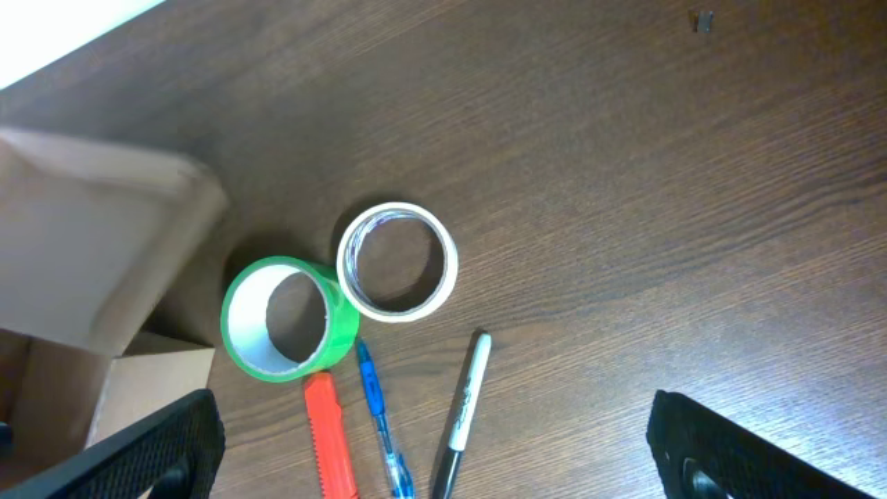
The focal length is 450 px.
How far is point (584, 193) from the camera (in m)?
0.343
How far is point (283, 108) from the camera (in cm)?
39.8
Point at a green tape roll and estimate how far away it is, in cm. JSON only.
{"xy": [254, 352], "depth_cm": 33.8}
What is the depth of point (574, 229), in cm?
34.1
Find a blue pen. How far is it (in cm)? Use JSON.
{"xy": [395, 463], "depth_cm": 33.8}
